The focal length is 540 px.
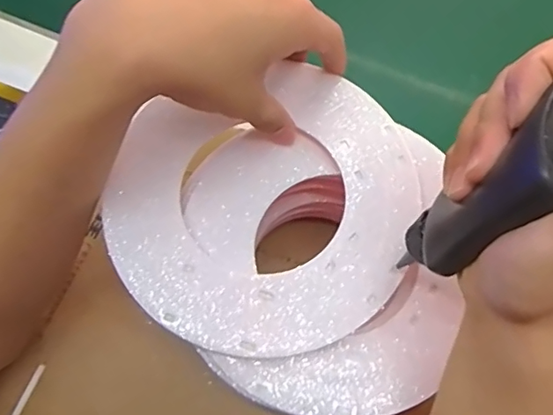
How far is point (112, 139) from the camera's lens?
28.5 cm

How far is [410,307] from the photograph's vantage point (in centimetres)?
32.3

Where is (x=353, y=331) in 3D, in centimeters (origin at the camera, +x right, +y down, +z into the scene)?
(4.5, 7.2, 31.1)

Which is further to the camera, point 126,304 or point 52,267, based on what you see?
point 126,304

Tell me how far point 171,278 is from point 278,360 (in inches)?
3.07

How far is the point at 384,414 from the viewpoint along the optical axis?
0.303 meters

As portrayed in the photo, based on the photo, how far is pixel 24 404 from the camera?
398 millimetres

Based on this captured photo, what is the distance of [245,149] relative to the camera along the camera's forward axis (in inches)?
13.87

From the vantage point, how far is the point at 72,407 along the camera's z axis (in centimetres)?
39.7

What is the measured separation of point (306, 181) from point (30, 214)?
16.6 cm

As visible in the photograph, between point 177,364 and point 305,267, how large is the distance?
153 mm

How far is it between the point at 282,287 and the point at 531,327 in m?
0.147

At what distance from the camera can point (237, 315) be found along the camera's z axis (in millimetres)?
309

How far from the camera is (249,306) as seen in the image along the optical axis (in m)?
0.312

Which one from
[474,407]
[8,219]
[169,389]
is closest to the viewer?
[474,407]

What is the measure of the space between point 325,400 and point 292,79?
203mm

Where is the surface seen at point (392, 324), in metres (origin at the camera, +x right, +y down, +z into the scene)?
(0.068, 0.069, 0.316)

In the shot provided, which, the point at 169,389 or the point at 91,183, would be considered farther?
the point at 169,389

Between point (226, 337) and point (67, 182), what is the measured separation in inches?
4.85

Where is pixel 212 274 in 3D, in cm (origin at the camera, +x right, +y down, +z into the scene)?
(-3.8, 4.0, 31.7)

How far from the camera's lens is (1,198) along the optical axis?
298 mm

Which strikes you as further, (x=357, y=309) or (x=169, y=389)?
(x=169, y=389)

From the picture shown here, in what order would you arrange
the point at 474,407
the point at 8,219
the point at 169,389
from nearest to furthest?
1. the point at 474,407
2. the point at 8,219
3. the point at 169,389
